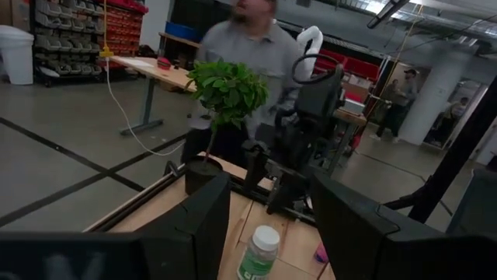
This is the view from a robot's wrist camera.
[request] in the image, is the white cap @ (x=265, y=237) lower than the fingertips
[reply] Yes.
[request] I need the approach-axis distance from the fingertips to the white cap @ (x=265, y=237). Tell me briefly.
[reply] Approx. 28.4 cm.
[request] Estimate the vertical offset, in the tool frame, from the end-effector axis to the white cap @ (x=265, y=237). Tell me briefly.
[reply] The gripper should go 27.2 cm down.
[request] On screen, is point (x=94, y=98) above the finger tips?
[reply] Yes.
